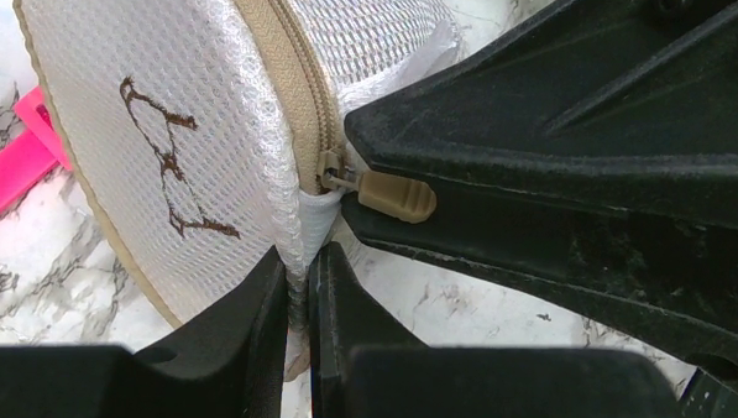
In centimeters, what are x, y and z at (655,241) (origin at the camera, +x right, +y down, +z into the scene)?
(5.7, 0.6, 11.2)

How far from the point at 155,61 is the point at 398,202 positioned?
7.2 centimetres

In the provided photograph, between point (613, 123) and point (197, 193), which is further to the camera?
point (197, 193)

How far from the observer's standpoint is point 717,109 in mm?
100

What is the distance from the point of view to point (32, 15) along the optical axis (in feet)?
0.553

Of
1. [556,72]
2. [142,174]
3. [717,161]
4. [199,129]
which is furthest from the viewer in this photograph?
[142,174]

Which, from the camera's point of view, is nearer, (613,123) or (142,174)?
(613,123)

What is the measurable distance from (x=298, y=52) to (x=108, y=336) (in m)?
0.241

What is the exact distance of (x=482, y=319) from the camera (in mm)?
317

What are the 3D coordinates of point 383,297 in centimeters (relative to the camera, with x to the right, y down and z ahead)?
(0.8, 5.0, 31.0)

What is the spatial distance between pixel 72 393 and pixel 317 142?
0.283 feet

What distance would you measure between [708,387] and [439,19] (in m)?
0.301

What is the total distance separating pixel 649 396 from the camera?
0.113 ft

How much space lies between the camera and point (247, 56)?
0.353ft

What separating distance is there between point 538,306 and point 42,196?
11.45 inches

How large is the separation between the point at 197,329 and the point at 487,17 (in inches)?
11.88

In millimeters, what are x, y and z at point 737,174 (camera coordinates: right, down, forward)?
(55, -5, 83)

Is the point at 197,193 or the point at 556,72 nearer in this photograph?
the point at 556,72

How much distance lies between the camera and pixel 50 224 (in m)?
0.286

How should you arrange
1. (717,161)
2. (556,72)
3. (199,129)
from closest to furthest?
(717,161) < (556,72) < (199,129)

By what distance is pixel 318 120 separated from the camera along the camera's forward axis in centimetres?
11.3

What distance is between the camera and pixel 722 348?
108 millimetres

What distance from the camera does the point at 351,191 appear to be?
0.121 metres
